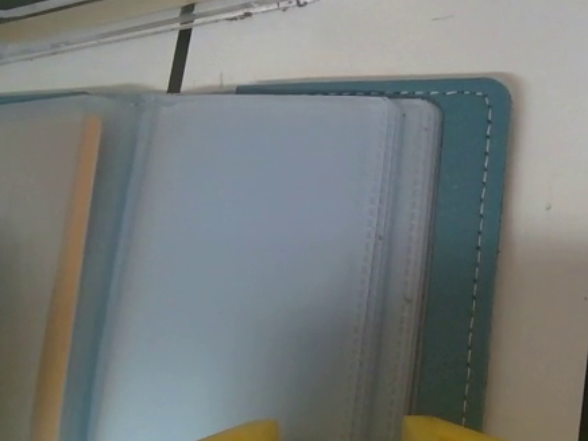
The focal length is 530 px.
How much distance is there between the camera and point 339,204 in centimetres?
9.9

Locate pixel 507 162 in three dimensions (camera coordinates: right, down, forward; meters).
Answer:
(0.041, -0.011, 0.099)

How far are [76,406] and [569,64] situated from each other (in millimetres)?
123

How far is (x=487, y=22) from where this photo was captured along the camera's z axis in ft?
0.348

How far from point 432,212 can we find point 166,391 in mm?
63

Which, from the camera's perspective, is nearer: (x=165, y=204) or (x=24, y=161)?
(x=165, y=204)

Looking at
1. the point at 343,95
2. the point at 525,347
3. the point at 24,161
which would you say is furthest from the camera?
the point at 24,161

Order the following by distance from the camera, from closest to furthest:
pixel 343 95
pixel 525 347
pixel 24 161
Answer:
1. pixel 525 347
2. pixel 343 95
3. pixel 24 161

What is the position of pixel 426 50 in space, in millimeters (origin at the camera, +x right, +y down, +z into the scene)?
(28, -35, 110)

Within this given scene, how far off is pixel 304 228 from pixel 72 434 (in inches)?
2.71

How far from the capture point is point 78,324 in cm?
12.0

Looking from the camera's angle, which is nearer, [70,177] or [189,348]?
[189,348]

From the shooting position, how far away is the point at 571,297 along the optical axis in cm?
9.0

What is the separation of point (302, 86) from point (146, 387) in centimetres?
7.2

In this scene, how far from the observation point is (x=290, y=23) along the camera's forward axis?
12.5 centimetres

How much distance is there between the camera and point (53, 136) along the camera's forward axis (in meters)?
0.135

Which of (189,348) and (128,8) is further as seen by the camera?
(128,8)

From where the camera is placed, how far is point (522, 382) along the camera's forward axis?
9.1 centimetres

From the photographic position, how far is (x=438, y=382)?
91 millimetres

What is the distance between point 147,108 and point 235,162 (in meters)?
0.029

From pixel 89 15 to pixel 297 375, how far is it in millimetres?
109

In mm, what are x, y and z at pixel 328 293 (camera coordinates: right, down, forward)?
(6, 13, 96)

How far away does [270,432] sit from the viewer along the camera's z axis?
8.3 cm
